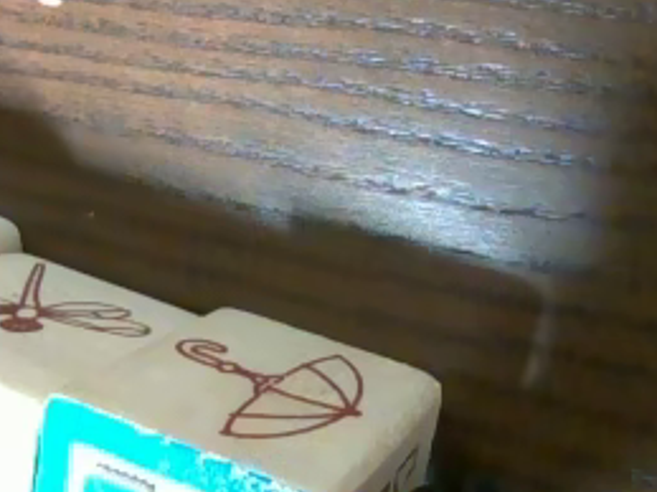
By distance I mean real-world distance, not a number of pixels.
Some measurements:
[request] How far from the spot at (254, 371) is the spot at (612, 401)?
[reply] The distance is about 3.8 centimetres.
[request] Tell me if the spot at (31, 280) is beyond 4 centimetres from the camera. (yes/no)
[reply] yes
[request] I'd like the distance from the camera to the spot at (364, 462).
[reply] It's 7.6 centimetres away.
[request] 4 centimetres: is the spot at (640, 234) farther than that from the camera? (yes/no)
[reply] yes
